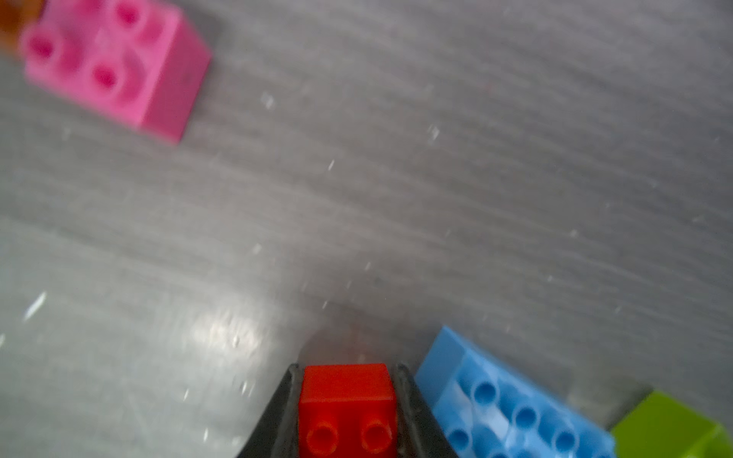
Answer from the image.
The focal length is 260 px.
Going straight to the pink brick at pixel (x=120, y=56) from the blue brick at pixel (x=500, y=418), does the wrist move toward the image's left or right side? left
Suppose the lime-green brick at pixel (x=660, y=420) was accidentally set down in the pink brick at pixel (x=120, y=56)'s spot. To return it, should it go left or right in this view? right
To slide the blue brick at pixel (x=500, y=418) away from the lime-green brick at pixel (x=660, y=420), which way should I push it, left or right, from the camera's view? left
